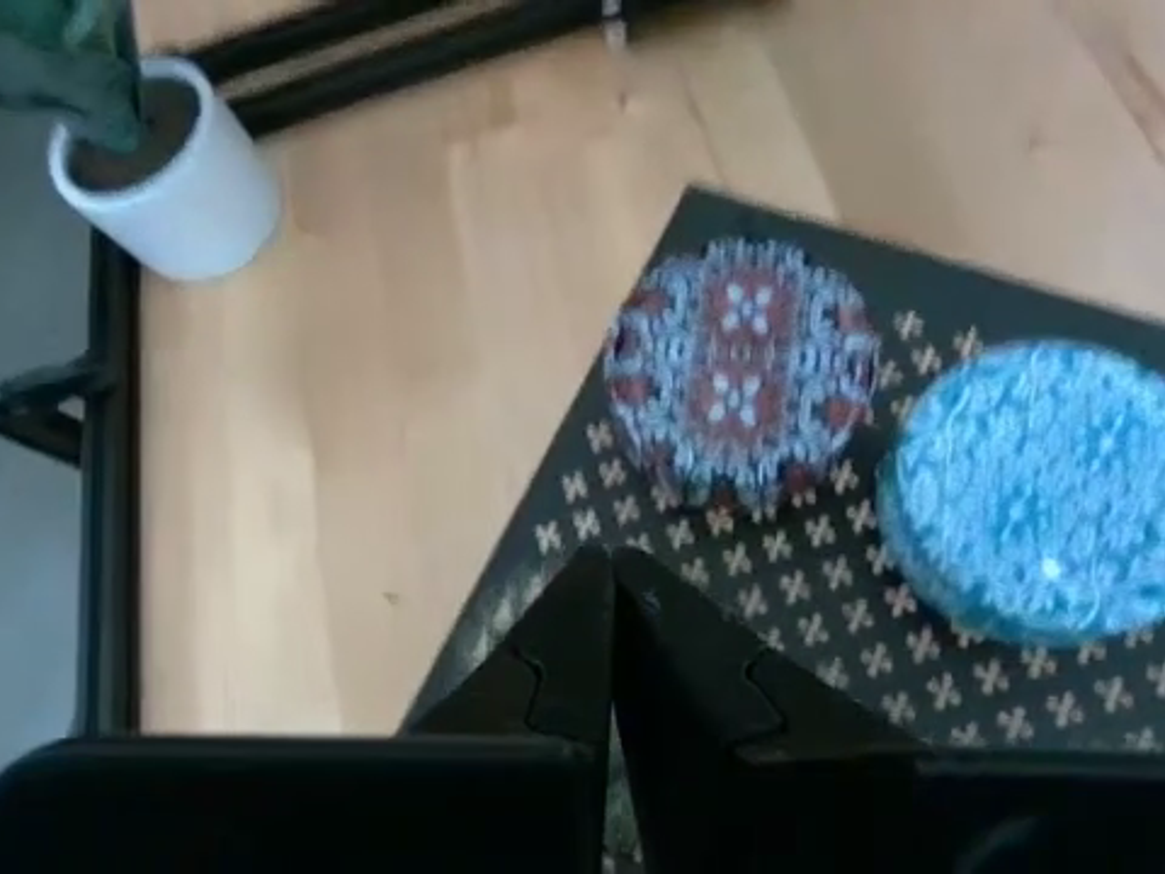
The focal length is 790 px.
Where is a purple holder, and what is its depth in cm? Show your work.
Location: (743, 365)
Edge pixels: (635, 465), (838, 274)
Size in the image = sqrt((838 - 635)^2 + (465 - 274)^2) = 279 px
True size ≈ 6.5 cm
Depth = focal length * true size / size in the image = 790 * 6.5 / 279 = 18.4 cm
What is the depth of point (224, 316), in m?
0.439
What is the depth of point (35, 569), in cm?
138.9
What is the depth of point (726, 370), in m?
0.178
